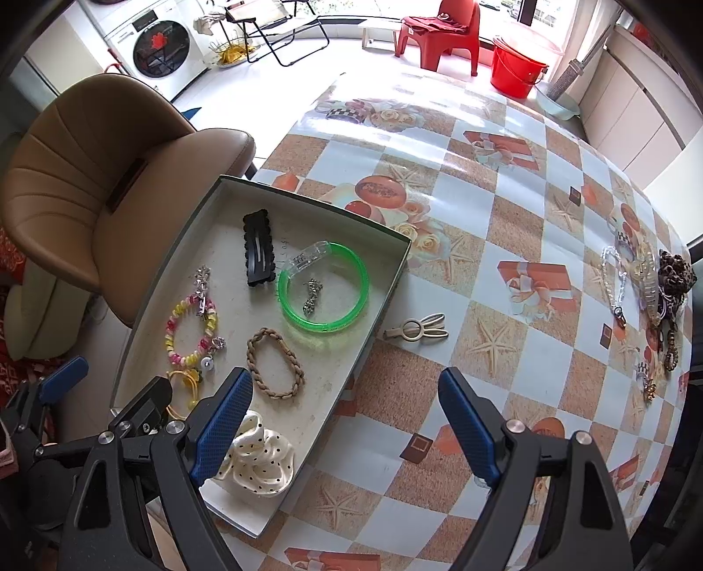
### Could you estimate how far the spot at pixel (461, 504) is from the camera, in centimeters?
17.6cm

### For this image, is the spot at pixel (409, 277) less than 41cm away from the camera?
Yes

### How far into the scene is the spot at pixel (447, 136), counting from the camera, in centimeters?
26.6cm

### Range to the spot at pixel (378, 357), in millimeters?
219mm

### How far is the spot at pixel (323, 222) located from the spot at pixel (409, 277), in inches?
3.6in

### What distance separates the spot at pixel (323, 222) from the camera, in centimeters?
24.1cm

